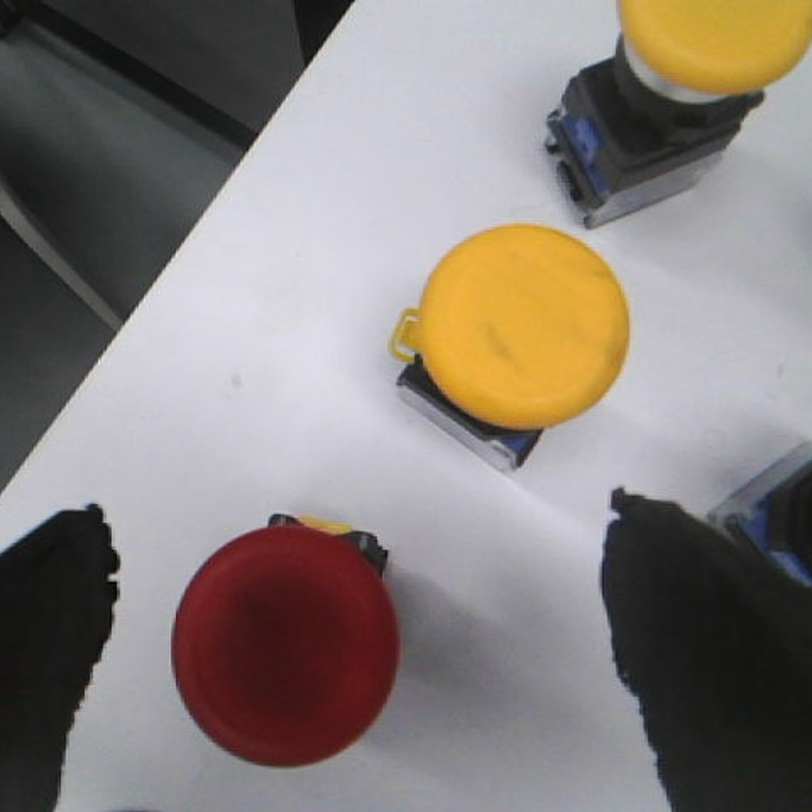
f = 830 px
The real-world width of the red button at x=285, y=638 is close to 4 cm.
